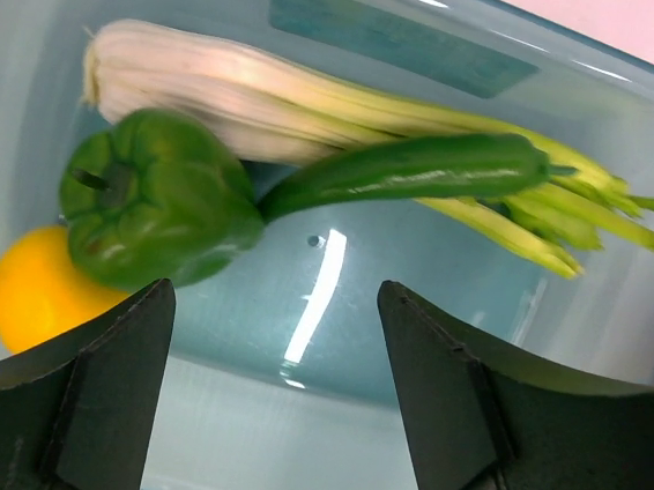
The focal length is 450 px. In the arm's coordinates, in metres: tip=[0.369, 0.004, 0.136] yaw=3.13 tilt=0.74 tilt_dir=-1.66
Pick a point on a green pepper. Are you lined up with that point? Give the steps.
Green pepper: at (157, 197)
Spot straight below the gripper: (268, 240)
Gap right in the image ≈ -0.047 m
Gap up in the image ≈ 0.029 m
Image right, in the arm's axes = (cos(yaw), sin(yaw)) = (cos(3.13), sin(3.13)) = (-1.000, 0.012)
Image up, in the arm's axes = (-sin(yaw), cos(yaw)) = (-0.012, -1.000)
Move = gap right · image right + gap up · image up = -0.047 · (-1.000, 0.012) + 0.029 · (-0.012, -1.000) = (0.047, -0.030) m
Target = tip + move = (0.369, 0.004) + (0.047, -0.030) = (0.416, -0.026) m
Length of the move = √(0.047² + (-0.030)²) = 0.056 m
Lined up (within 0.02 m)? 0.056 ≥ 0.02, so no
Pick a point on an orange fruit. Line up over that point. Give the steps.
Orange fruit: at (44, 297)
Spot straight below the gripper: (268, 240)
Gap right in the image ≈ -0.103 m
Gap up in the image ≈ -0.016 m
Image right, in the arm's axes = (cos(yaw), sin(yaw)) = (cos(3.13), sin(3.13)) = (-1.000, 0.012)
Image up, in the arm's axes = (-sin(yaw), cos(yaw)) = (-0.012, -1.000)
Move = gap right · image right + gap up · image up = -0.103 · (-1.000, 0.012) + (-0.016) · (-0.012, -1.000) = (0.103, 0.015) m
Target = tip + move = (0.369, 0.004) + (0.103, 0.015) = (0.472, 0.019) m
Length of the move = √(0.103² + 0.015²) = 0.104 m
Lined up before the move (within 0.02 m)? 0.104 ≥ 0.02, so no
